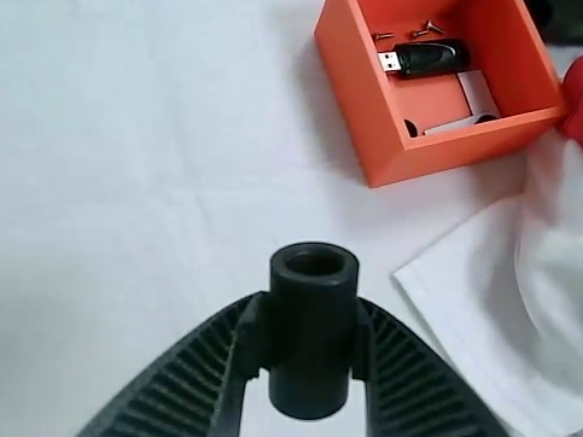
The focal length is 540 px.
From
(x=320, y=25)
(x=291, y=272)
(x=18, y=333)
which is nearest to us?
(x=291, y=272)

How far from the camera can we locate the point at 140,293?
0.837 ft

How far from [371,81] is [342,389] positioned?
17.2cm

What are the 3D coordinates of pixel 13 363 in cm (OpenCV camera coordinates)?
(-11.7, 6.2, 23.7)

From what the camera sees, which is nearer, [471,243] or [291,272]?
[291,272]

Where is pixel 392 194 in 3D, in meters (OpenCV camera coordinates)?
(0.055, -0.013, 0.294)

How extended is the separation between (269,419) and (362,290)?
7.7cm

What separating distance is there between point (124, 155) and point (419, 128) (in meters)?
0.16

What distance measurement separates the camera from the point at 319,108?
30.4cm

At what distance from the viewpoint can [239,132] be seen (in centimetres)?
29.1

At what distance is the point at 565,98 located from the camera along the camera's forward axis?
0.27m

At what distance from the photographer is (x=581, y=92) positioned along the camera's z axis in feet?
0.86

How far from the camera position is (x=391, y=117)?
0.829ft

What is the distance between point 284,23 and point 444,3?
0.09 meters

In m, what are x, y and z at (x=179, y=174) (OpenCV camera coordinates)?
(-0.056, -0.022, 0.277)

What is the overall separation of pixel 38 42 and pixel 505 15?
0.806ft

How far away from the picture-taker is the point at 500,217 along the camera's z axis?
0.30m

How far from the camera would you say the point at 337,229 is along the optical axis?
28.2 centimetres

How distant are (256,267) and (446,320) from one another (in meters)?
0.10

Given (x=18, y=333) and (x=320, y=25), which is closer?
(x=18, y=333)

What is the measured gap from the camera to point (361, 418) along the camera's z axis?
0.25 m

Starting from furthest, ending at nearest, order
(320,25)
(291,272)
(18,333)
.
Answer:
(320,25) > (18,333) > (291,272)
